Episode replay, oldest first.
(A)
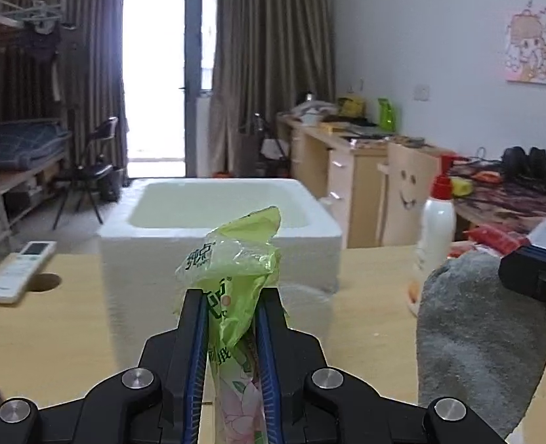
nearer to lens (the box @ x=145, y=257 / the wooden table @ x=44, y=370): The box
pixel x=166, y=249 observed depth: 27.0 centimetres
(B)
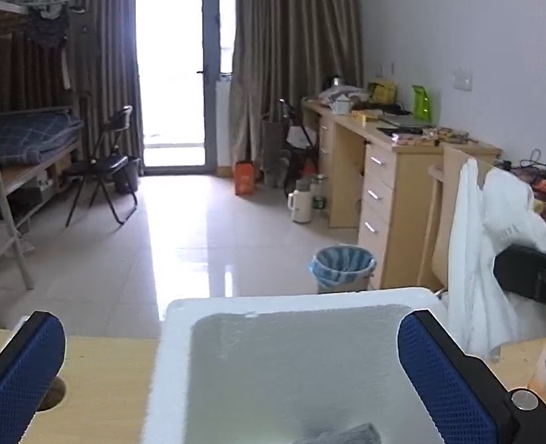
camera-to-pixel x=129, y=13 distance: 299.0 centimetres
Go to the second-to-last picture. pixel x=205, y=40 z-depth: 349.7 centimetres
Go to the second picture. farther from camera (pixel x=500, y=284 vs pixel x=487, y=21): Pixel x=487, y=21
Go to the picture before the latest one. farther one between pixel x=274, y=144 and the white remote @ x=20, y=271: Pixel x=274, y=144
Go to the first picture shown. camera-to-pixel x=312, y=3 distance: 337.8 centimetres
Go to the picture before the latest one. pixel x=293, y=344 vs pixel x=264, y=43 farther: Pixel x=264, y=43
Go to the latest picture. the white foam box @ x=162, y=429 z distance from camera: 15.1 centimetres
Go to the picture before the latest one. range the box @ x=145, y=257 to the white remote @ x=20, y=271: 33.5 centimetres
